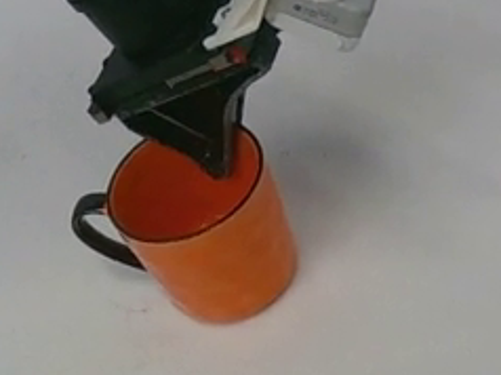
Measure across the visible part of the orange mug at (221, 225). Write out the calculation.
Physical span ~ 11.6 cm
Opposite edges: (125, 159), (293, 274)
Apparent span = sqrt((293 - 125)**2 + (274 - 159)**2) = 204 px
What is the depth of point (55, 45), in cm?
69.4
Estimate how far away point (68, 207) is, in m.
0.576
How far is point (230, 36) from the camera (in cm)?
35.8
